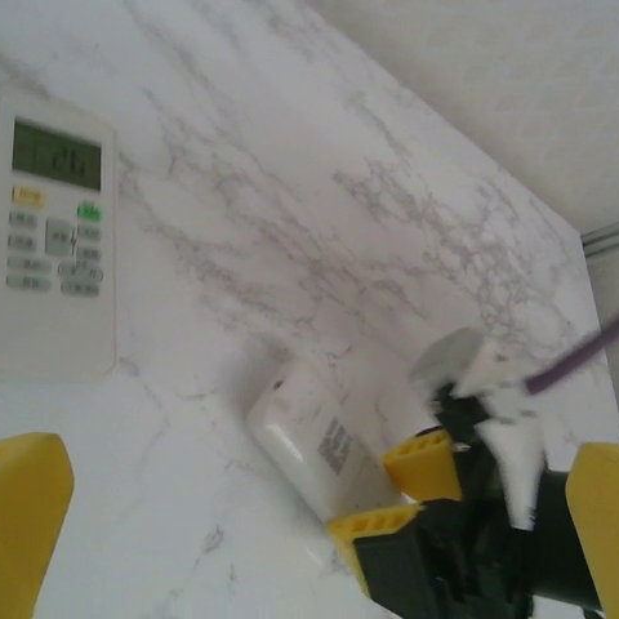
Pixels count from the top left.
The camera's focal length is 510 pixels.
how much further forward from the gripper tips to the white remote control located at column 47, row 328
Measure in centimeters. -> 10.6
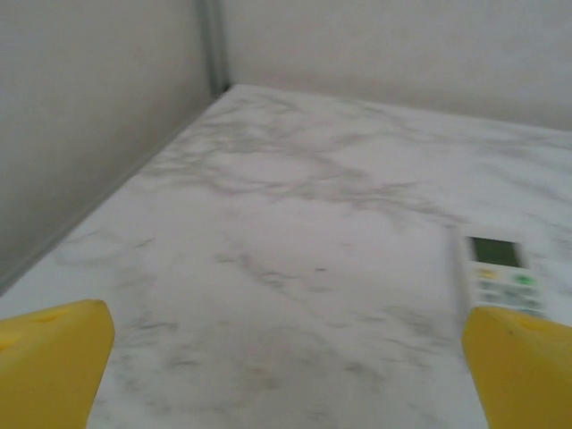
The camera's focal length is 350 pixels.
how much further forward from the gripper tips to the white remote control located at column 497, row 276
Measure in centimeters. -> 13.5
